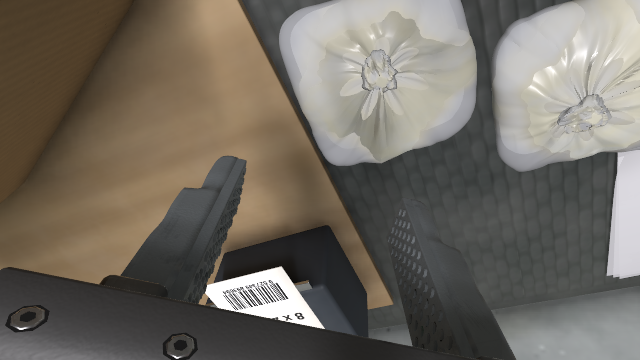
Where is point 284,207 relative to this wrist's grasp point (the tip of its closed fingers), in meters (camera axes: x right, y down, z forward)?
(-0.033, 0.018, 0.210)

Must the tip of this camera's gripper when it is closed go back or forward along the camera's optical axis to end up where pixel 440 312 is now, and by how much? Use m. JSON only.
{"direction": "back", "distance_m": 0.054}

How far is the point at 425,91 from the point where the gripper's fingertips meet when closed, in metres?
0.148

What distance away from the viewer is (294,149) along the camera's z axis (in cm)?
32.4

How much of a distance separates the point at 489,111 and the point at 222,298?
0.264 metres

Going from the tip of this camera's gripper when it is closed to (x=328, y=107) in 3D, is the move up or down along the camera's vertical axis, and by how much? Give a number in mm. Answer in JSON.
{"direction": "up", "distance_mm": 59}

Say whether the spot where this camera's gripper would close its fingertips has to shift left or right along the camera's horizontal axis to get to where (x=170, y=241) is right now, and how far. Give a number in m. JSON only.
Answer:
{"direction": "left", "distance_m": 0.036}

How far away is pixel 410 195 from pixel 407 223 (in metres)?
0.226

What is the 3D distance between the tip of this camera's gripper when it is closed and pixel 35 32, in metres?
0.143

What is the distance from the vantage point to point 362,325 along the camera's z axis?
37.2cm

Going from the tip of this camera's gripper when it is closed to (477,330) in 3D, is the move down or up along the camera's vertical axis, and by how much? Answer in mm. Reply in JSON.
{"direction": "down", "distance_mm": 28}

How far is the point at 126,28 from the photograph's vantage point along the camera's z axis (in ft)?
0.899

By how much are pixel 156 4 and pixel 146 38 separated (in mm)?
26

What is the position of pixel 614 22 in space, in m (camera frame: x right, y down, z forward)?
(0.177, -0.094, 0.233)

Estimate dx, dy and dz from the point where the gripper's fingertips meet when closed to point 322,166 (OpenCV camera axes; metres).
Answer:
(0.002, -0.019, 0.180)

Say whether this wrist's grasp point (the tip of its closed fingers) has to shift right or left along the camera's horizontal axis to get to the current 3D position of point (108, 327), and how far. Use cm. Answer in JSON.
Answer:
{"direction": "left", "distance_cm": 3.0}

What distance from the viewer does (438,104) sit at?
0.889 feet

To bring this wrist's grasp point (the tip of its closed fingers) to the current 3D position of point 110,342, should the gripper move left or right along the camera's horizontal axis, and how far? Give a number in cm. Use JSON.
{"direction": "left", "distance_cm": 2.9}

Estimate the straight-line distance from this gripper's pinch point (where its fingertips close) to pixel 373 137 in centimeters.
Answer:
14.3

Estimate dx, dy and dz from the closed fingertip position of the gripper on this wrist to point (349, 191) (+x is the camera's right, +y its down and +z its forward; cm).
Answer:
(2.7, 0.3, 20.6)
